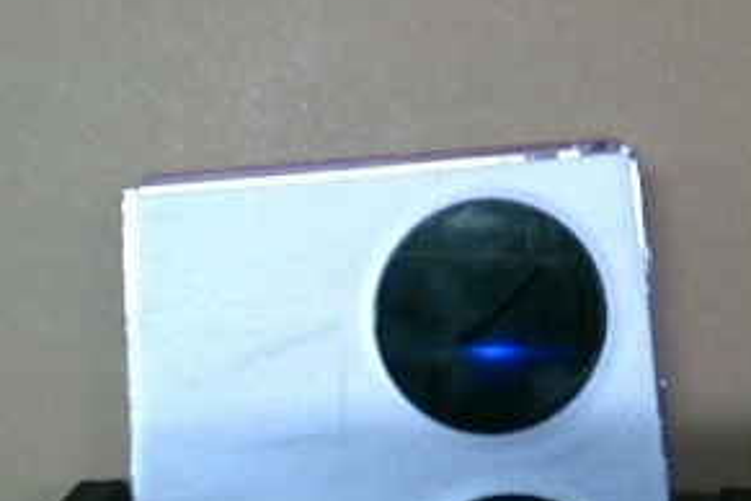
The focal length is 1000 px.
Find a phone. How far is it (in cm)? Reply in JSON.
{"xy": [403, 481], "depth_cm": 13.8}
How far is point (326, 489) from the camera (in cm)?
13.8
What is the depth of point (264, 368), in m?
0.141
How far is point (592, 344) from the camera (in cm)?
14.0
